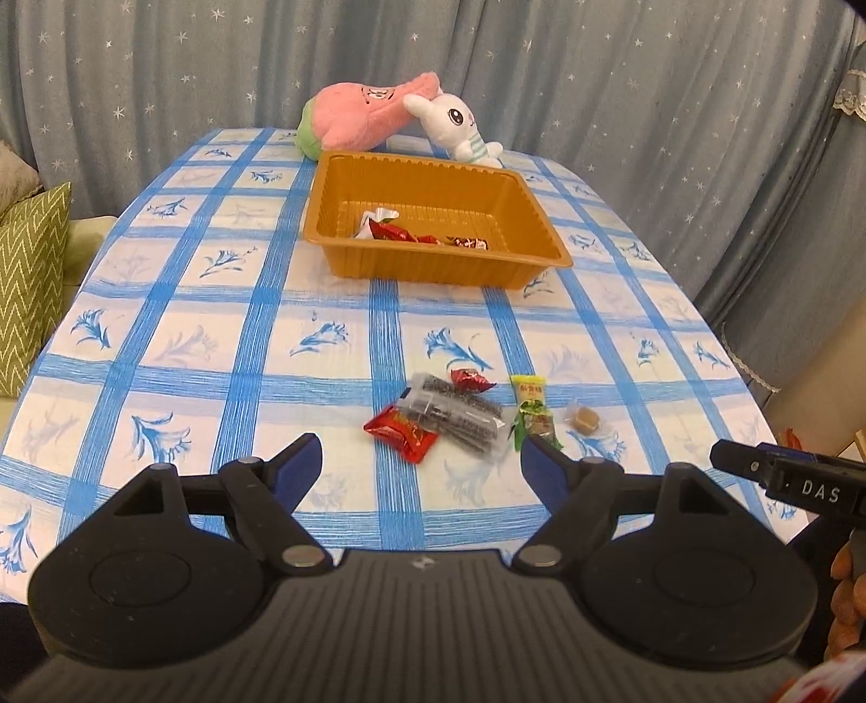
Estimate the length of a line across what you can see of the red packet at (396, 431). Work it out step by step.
Real span ~ 4.6 cm
Edges: (374, 416), (427, 452)
Span in the image = sqrt((427 - 374)**2 + (452 - 416)**2) = 64 px
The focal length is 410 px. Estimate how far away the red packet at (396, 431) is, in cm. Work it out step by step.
Depth = focal length * real span / span in the image = 410 * 4.6 / 64 = 29.5 cm
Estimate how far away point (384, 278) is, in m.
0.411
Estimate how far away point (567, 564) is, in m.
0.057
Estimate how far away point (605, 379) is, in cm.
37.0
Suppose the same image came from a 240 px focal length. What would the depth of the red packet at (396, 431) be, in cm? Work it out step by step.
Depth = focal length * real span / span in the image = 240 * 4.6 / 64 = 17.2 cm
